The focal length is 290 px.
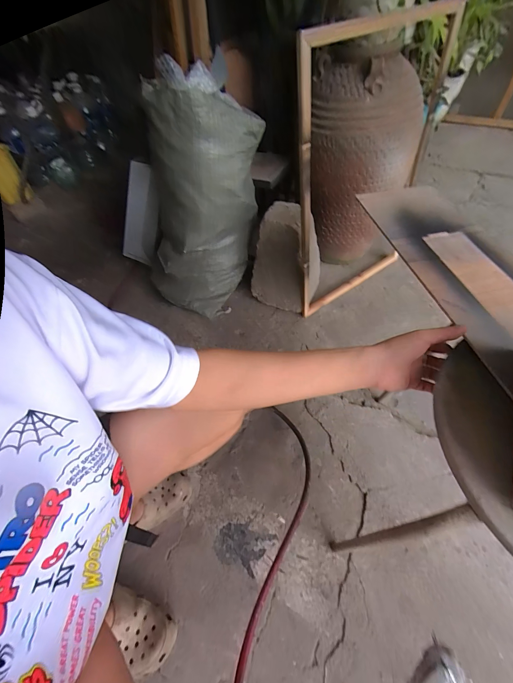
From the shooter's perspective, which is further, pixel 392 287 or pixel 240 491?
pixel 392 287

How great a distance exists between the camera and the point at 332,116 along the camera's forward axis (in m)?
0.75

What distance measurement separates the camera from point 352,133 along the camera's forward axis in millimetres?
769

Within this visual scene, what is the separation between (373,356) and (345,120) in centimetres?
69.7

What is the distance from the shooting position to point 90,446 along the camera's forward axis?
0.31 metres

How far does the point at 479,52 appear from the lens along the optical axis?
1396mm

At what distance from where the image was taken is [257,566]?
0.62 metres

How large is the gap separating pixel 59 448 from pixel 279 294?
816 mm

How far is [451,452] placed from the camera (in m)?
0.32

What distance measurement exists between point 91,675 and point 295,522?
35.2 centimetres

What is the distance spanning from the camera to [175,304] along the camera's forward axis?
1.08 metres

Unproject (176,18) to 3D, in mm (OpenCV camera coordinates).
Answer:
(-252, -1014, 924)

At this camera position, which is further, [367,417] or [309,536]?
[367,417]

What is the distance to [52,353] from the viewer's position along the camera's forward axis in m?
0.26

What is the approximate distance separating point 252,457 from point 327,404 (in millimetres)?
250

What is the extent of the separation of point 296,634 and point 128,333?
2.129 feet

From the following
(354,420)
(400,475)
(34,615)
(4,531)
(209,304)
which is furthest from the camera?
(209,304)

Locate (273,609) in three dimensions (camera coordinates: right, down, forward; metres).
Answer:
(0.033, 0.530, 0.583)

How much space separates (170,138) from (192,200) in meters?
0.15

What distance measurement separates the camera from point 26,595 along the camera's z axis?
285 mm

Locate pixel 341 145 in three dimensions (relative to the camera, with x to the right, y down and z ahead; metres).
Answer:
(0.231, -0.534, 0.800)

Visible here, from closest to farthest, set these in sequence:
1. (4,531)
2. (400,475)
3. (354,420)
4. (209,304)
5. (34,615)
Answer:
(4,531), (34,615), (400,475), (354,420), (209,304)

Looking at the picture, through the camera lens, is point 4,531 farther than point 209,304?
No
